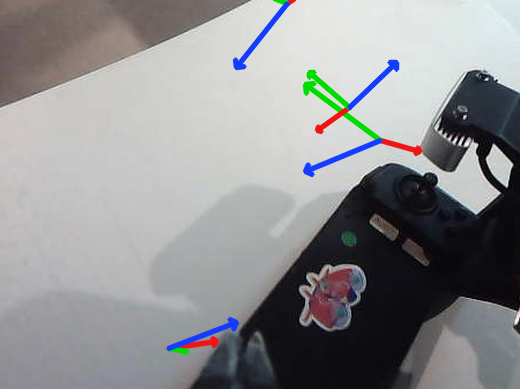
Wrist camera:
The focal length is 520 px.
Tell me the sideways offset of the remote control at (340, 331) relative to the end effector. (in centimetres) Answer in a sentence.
The left/right displacement of the remote control at (340, 331) relative to the tool tip is 4 cm to the right.
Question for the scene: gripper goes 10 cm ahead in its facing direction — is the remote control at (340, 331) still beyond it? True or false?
True.
